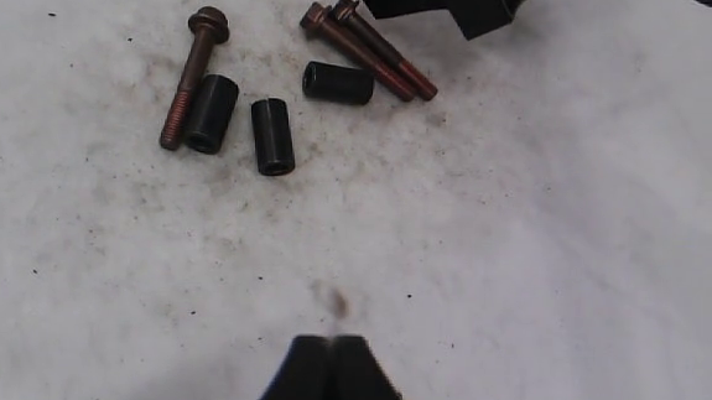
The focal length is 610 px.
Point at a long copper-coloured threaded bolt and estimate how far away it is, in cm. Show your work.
Position in the image: (317, 21)
Edges: (307, 11), (401, 99)
Size in the image = √((401 - 307)² + (99 - 11)²) = 129 px
True size ≈ 7.0 cm
Distance from the camera = focal length · true size / size in the image = 610 · 7.0 / 129 = 33.1 cm
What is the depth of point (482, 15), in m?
0.24
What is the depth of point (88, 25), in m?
0.29
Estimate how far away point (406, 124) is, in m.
0.34
